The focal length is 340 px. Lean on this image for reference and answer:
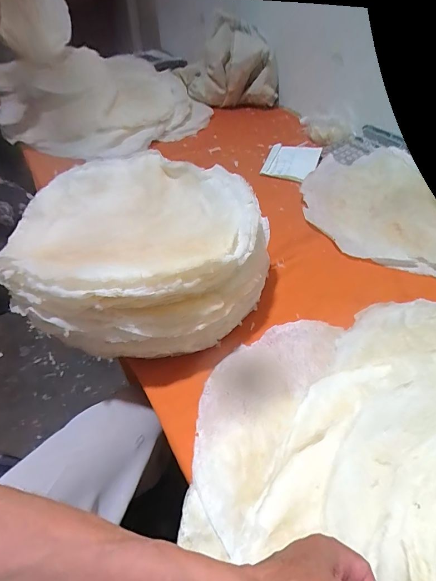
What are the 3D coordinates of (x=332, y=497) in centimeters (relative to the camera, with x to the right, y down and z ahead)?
(11.0, 19.9, 32.0)

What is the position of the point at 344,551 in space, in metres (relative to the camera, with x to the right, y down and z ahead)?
(0.098, 0.202, 0.256)

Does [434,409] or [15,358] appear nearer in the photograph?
[434,409]

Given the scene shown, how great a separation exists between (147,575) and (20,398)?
1034 millimetres

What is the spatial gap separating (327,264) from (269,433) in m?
0.348

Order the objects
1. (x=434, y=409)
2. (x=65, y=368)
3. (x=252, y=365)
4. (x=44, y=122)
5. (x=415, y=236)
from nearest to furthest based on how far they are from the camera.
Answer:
(x=434, y=409), (x=252, y=365), (x=415, y=236), (x=44, y=122), (x=65, y=368)

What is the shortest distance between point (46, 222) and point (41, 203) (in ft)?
0.112

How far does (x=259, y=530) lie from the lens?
317 millimetres

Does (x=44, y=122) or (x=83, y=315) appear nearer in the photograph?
(x=83, y=315)

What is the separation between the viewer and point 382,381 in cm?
42.9

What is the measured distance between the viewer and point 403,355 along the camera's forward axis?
0.473m

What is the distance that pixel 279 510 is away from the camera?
1.071 ft

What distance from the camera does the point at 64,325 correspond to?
0.400 m

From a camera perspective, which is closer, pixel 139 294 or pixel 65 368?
pixel 139 294

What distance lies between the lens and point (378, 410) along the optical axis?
0.366 m

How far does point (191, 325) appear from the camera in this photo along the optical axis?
0.430m

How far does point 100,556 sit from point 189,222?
1.379 ft

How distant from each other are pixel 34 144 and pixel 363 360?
0.944 metres

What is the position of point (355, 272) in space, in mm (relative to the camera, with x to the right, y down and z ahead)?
(251, -32, 621)

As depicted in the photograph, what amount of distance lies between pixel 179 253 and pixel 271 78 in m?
0.912

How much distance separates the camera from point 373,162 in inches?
29.67

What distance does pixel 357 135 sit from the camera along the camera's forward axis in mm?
934

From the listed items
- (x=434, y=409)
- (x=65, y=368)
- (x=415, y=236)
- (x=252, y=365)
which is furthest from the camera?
(x=65, y=368)
